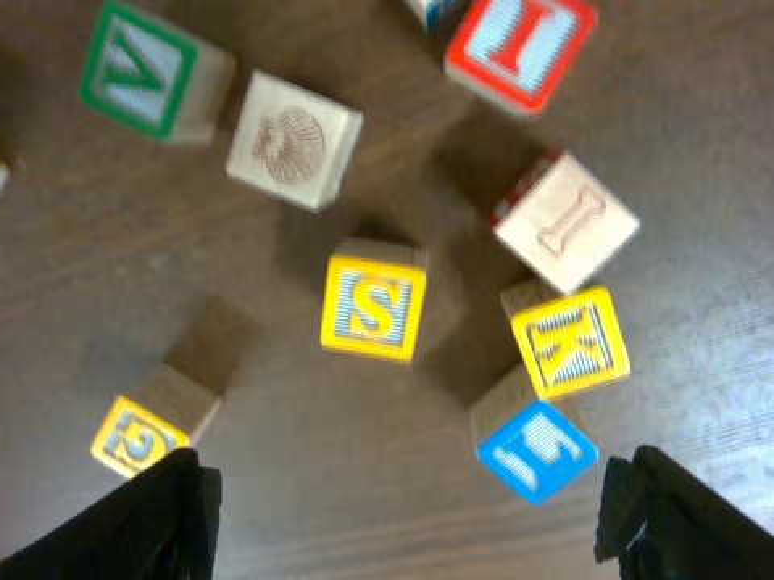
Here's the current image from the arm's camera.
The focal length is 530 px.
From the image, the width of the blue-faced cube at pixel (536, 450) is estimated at 1.6 inches.
